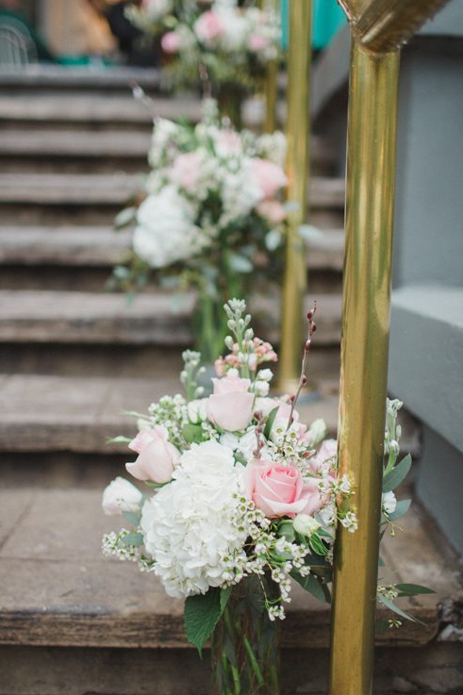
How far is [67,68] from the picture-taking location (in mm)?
4701

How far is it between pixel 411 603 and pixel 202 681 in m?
0.37

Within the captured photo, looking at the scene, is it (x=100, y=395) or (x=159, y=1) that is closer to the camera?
(x=100, y=395)

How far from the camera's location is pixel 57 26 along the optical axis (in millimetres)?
7970

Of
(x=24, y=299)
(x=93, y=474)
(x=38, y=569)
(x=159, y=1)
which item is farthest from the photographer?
(x=159, y=1)

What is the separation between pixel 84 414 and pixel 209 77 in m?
1.82

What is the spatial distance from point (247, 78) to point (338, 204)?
739 mm

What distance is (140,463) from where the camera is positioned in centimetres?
91

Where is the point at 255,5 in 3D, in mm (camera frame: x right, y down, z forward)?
(99, -1439, 3029)

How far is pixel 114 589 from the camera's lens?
1.22 m

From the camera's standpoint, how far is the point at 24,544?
1359mm

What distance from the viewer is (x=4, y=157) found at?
290 cm

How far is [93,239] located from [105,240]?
0.05m

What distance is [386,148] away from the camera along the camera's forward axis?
85cm

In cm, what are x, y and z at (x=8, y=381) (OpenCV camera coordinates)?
(-58, 9, 188)

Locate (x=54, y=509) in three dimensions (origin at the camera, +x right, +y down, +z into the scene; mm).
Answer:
(-373, 341, 1518)

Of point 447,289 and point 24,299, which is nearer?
point 447,289

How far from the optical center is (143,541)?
0.95 m

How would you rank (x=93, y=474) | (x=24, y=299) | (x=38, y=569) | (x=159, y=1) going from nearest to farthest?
1. (x=38, y=569)
2. (x=93, y=474)
3. (x=24, y=299)
4. (x=159, y=1)

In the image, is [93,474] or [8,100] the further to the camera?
[8,100]

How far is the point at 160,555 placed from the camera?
2.87 feet

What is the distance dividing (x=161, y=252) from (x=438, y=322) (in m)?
0.64

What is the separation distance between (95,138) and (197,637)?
99.5 inches
